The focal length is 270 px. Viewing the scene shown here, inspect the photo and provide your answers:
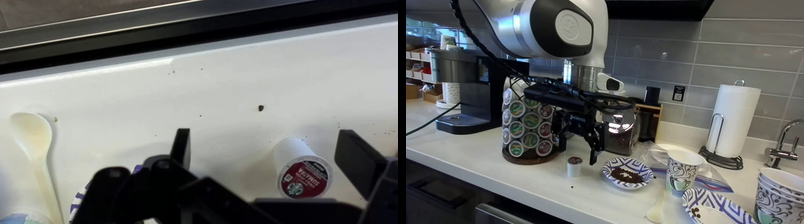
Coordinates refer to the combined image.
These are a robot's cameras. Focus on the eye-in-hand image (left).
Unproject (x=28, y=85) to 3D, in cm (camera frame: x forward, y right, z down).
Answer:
(25.3, -15.4, -2.4)

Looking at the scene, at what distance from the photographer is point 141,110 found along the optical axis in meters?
0.260

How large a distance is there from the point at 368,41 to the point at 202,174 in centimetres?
19.9

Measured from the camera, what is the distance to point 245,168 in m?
0.282

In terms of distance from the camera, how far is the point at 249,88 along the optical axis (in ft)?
0.813

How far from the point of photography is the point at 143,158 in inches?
11.05

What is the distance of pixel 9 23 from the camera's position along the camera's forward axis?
105.9cm

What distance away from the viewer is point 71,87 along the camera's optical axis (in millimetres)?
253

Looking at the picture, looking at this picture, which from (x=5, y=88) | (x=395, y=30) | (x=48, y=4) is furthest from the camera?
(x=48, y=4)

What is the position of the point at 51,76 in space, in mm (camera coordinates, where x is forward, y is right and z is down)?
(251, -132, -32)

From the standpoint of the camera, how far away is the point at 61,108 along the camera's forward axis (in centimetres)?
26.1

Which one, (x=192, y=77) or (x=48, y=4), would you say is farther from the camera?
(x=48, y=4)

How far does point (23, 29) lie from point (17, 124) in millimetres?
106

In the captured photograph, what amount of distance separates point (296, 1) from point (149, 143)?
0.656ft

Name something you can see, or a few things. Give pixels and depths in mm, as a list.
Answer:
- pod (304,176): 229 mm

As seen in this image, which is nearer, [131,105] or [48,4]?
[131,105]

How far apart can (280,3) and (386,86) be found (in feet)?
0.411

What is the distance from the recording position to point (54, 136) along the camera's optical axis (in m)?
0.273
